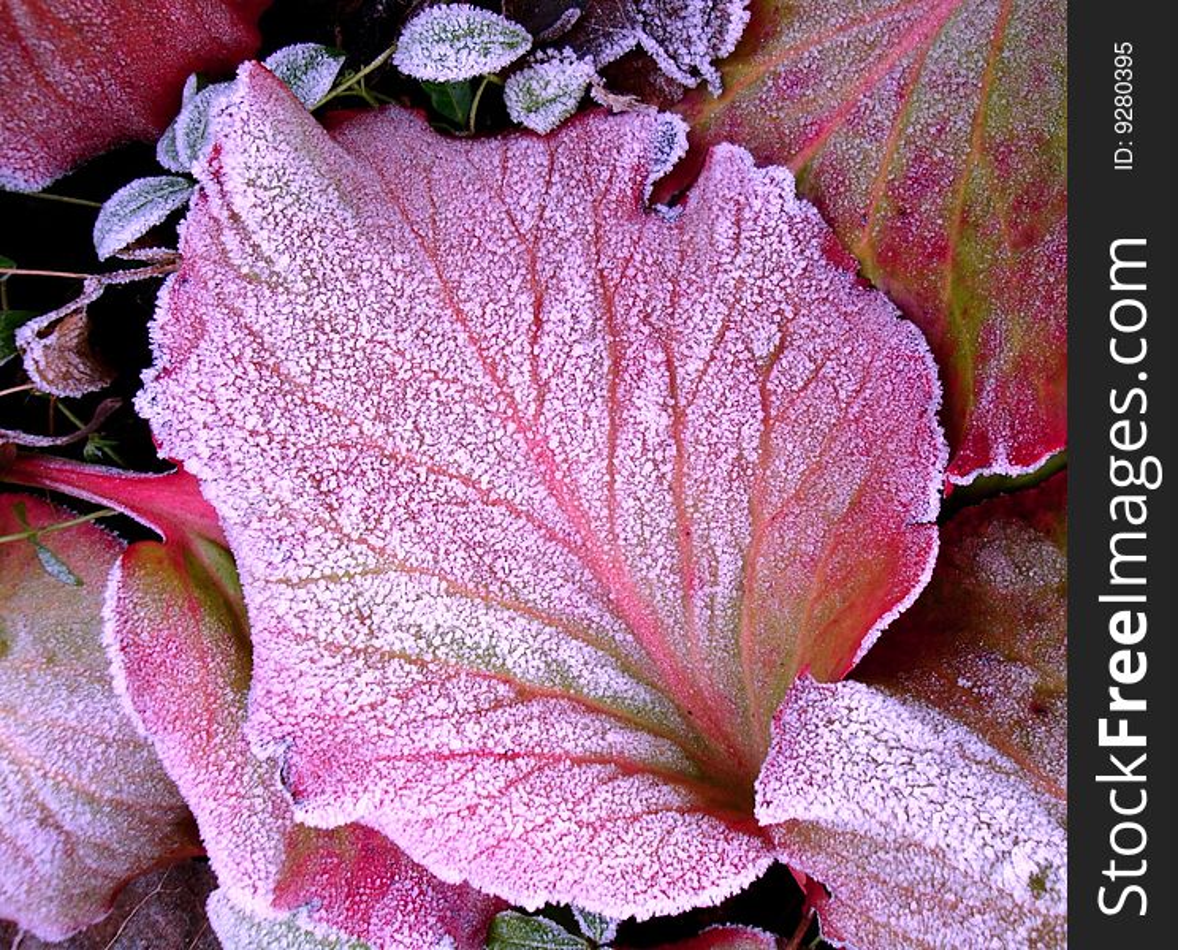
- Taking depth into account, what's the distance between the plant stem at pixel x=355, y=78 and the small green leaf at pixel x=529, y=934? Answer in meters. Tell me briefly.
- Somewhere around 0.171 meters.
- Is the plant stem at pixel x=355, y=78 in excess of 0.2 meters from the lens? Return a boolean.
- true
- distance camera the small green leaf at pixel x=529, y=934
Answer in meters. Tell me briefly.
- 0.358 meters.
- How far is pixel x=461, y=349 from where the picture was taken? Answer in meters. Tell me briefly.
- Roughly 0.322 meters.
